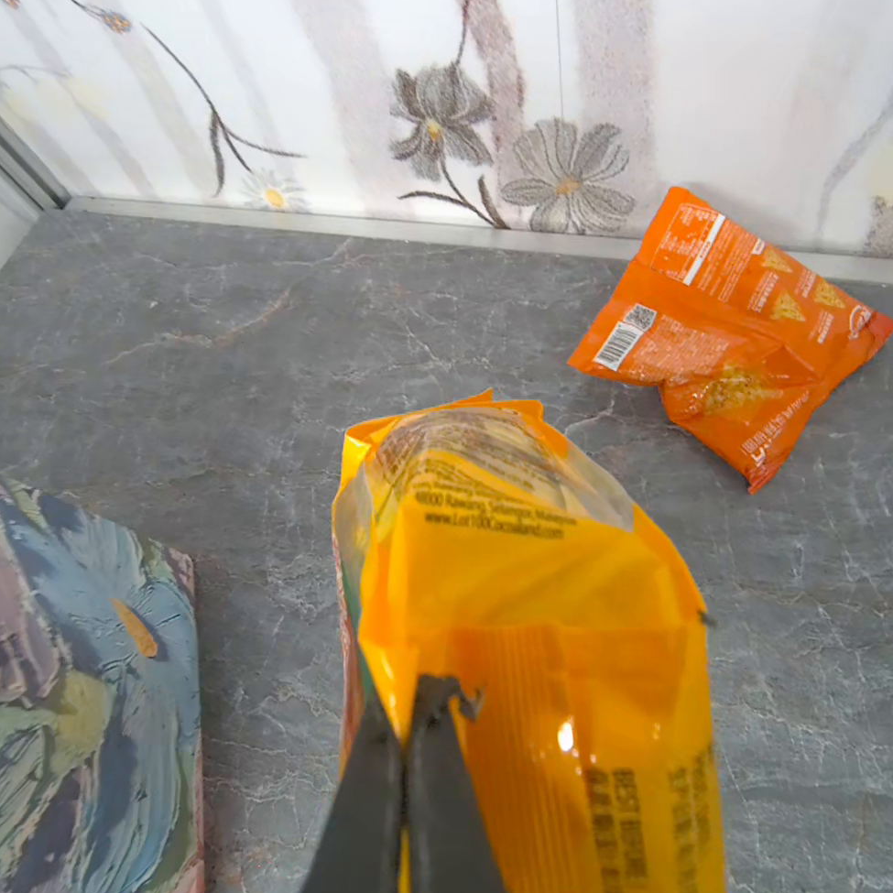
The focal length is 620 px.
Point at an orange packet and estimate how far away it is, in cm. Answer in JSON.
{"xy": [724, 326], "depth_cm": 36.5}
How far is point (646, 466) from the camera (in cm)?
37.8
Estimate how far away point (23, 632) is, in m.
0.202
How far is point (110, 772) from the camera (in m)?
0.238
